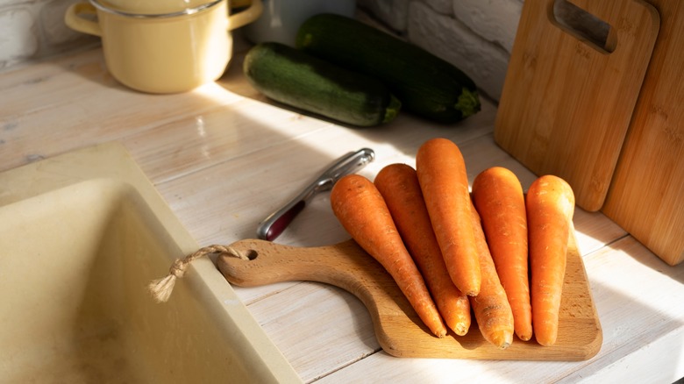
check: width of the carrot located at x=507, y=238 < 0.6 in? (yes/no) no
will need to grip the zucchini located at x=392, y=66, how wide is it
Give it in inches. Looks like 2.0 in.
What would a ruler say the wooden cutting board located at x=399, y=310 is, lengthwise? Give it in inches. I'd guess 13.6 in.
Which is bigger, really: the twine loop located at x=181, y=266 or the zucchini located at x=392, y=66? The zucchini is the bigger object.
